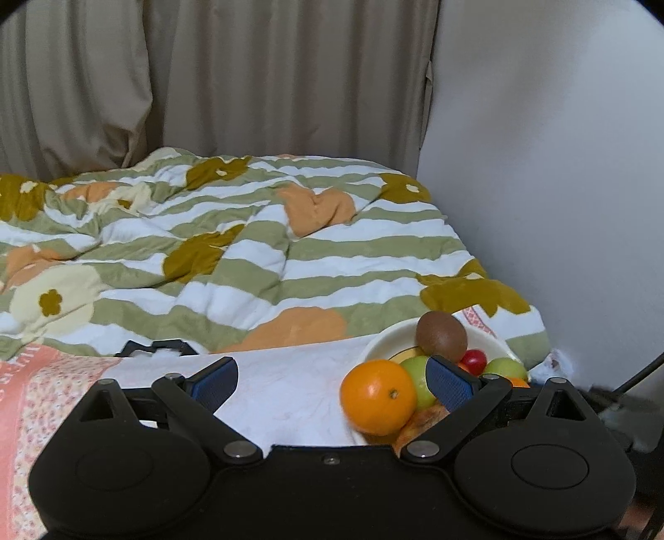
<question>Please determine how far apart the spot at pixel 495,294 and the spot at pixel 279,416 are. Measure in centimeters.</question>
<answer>Between the spot at pixel 495,294 and the spot at pixel 279,416, the distance is 45.8 centimeters.</answer>
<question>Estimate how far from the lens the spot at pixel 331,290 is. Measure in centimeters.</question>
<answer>From where the picture was taken, the spot at pixel 331,290 is about 63.3 centimeters away.</answer>
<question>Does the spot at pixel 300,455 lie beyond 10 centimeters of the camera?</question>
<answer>nope</answer>
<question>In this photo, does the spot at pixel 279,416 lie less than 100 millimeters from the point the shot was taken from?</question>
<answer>nope</answer>
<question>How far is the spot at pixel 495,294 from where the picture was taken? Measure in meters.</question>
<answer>The camera sees the spot at pixel 495,294 at a depth of 0.529 meters.</answer>
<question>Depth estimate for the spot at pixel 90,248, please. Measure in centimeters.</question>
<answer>The camera is separated from the spot at pixel 90,248 by 64.3 centimeters.</answer>
